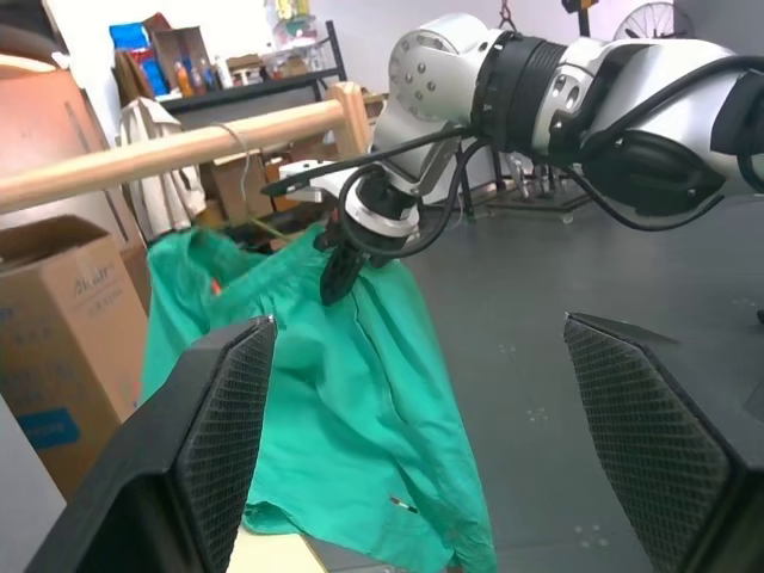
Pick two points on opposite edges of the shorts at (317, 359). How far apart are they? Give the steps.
Physical span ≈ 25.0 cm
Endpoints: (317, 223), (317, 538)
Span in pixels = 538 - 223 = 315 px
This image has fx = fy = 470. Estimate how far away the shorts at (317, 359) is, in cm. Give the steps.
Depth = focal length * physical span / span in pixels = 470 * 25.0 / 315 = 37.3 cm
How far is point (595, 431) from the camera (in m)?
0.094
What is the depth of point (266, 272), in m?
0.385
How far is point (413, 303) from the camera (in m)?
0.411
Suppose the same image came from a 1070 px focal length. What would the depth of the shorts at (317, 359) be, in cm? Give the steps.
Depth = focal length * physical span / span in pixels = 1070 * 25.0 / 315 = 84.9 cm
